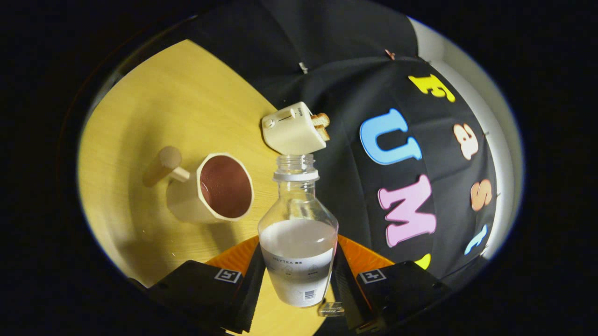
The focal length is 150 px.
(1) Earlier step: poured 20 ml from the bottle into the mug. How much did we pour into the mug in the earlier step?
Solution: We poured 20 ml into the mug.
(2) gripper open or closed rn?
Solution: Closed around a bottle
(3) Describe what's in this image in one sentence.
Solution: A fisheye wrist view of a gripper holding a clear bottle over a yellow wooden table with a mug and a small cream toaster, next to a black cloth with colorful letters on it.
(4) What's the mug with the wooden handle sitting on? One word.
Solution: Table
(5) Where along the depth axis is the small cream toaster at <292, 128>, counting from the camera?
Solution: 16.5 inches.
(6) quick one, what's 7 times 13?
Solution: It's 91
